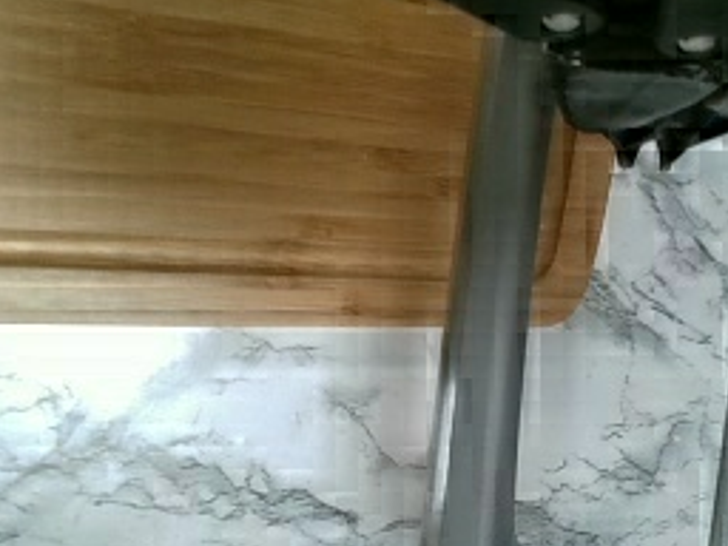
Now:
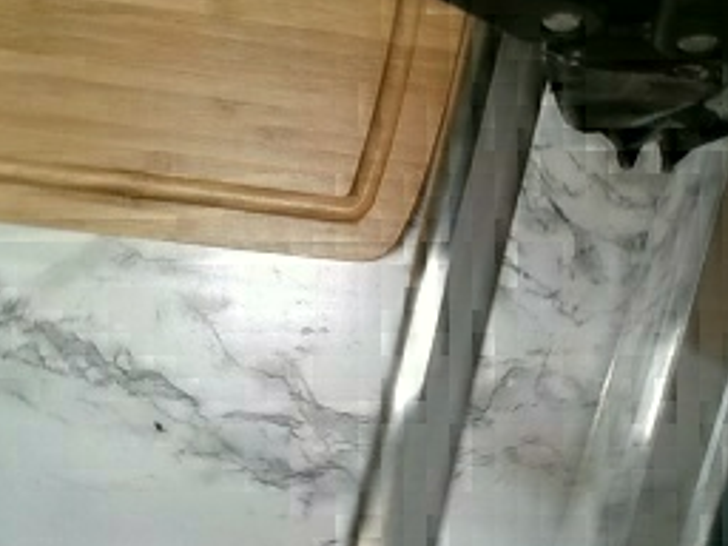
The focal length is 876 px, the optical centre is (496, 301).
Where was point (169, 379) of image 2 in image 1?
[316, 496]
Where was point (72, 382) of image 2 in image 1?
[194, 521]
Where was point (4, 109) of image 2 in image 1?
[110, 172]
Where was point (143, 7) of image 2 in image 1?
[284, 35]
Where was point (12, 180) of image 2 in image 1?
[129, 266]
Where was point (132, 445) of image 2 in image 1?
out of view
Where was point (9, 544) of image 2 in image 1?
out of view
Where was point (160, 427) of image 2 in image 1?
out of view
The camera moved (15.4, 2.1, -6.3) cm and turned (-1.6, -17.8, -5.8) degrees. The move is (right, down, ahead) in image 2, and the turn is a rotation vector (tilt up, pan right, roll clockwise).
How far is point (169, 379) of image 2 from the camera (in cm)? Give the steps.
Same point in image 1: (316, 496)
Lens distortion: small
Without the rotation = (316, 496) rotated by (1.6, 17.8, 5.8) degrees = (574, 462)
Parallax in x = 574 - 169 = 405 px
Pixels from centre = 574 - 496 = 78 px
Depth = (focal length * move right - pixels from centre * move ahead) / parallax = (876 * 15.4 - 78 * (-6.3)) / 405 = (13490.4 - (-491.4)) / 405 = 13981.8 / 405 = 34.5 cm
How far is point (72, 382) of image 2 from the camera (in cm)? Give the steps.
Same point in image 1: (194, 521)
Lens distortion: small
Without the rotation = (194, 521) rotated by (1.6, 17.8, 5.8) degrees = (460, 467)
Parallax in x = 460 - 72 = 388 px
Pixels from centre = 460 - 496 = -36 px
Depth = (focal length * move right - pixels from centre * move ahead) / parallax = (876 * 15.4 - (-36) * (-6.3)) / 388 = (13490.4 - 226.8) / 388 = 13263.6 / 388 = 34.2 cm
